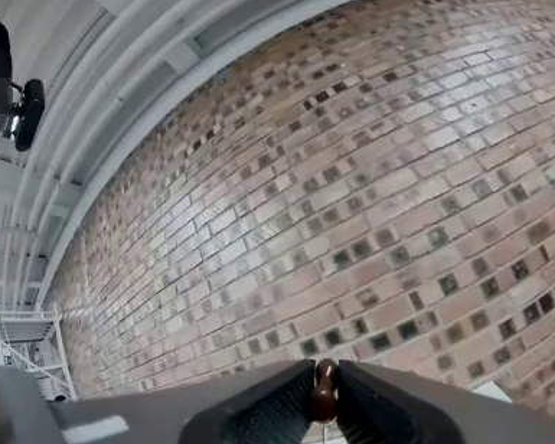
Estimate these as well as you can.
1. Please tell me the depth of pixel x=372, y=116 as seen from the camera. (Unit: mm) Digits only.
621
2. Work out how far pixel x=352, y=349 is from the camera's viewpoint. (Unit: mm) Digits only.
476
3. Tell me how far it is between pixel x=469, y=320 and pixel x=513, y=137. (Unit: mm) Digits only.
559
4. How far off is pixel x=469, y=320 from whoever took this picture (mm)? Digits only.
358
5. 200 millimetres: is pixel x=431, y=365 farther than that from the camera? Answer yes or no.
yes
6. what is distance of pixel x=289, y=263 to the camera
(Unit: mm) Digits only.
621
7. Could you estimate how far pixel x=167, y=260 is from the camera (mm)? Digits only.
873
